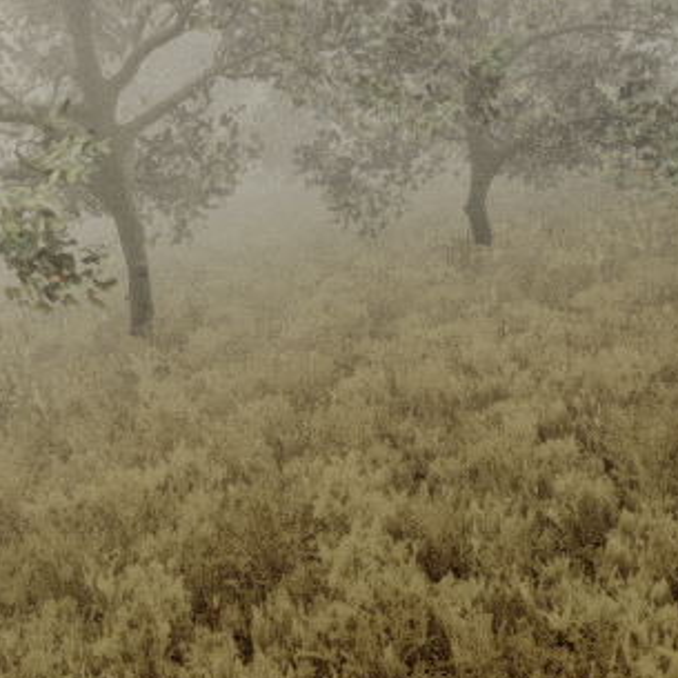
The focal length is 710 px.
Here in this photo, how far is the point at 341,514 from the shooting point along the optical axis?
4.95 metres

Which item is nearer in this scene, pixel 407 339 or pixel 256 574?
pixel 256 574

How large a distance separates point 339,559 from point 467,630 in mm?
731

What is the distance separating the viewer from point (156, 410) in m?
6.90

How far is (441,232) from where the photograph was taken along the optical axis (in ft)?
48.4

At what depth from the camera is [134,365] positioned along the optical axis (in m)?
8.50

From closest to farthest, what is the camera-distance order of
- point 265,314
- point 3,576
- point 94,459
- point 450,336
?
point 3,576
point 94,459
point 450,336
point 265,314

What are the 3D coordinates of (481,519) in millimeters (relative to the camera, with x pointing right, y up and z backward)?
(844, -1101, -5026)

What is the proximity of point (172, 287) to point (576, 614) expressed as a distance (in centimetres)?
1078

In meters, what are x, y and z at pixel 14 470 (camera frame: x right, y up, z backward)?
(-2.68, -1.07, -5.68)

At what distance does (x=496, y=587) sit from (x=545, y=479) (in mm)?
1151

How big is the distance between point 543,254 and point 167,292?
6.49 metres

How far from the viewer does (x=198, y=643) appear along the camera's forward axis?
4246 mm

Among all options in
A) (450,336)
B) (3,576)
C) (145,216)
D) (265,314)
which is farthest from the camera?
(145,216)

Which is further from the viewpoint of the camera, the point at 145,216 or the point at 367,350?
the point at 145,216

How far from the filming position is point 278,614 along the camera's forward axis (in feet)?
13.9

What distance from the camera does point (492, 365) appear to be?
7597 mm

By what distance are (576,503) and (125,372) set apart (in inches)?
234

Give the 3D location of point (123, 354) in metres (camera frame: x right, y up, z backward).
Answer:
(-2.95, -0.20, -9.41)

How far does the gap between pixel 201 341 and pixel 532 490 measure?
5.03m

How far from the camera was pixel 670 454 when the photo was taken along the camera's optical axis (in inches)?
217

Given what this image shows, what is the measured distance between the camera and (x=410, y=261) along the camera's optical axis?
1329 centimetres

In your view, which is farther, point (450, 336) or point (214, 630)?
point (450, 336)
